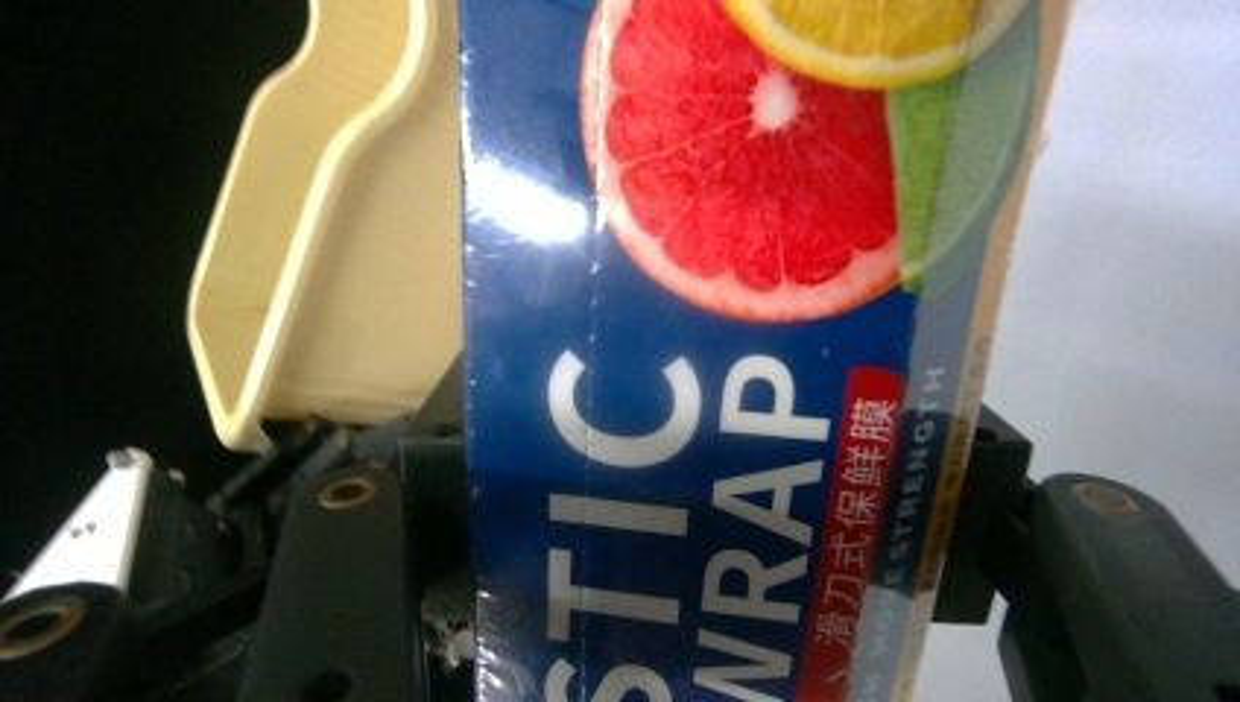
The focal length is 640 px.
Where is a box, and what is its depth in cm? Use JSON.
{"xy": [741, 188], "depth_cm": 5.7}
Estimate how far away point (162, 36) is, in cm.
80.6
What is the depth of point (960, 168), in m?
0.054
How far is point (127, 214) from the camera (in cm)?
84.9
